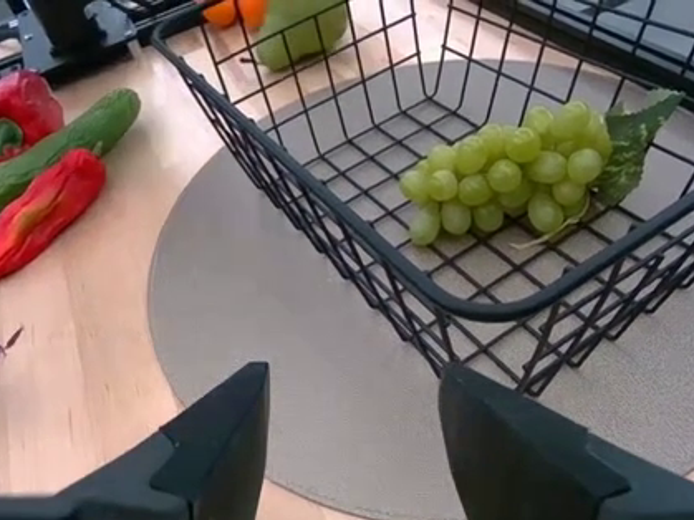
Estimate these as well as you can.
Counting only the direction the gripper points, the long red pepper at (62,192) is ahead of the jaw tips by 29.8 cm.
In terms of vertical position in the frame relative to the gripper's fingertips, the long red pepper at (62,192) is further up.
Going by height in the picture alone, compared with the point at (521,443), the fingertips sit higher.
